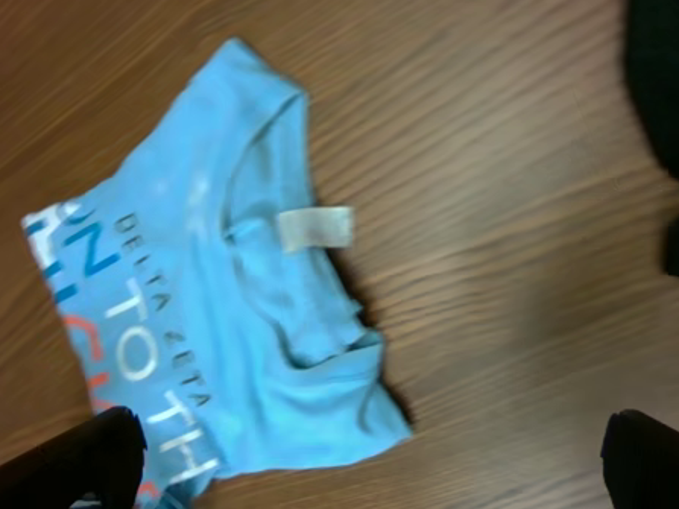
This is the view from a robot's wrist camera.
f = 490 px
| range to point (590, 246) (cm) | 27.9 |
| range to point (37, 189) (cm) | 42.6 |
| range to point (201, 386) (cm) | 34.7 |
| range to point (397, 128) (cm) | 31.2 |
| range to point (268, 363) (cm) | 32.1 |
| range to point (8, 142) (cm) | 43.2 |
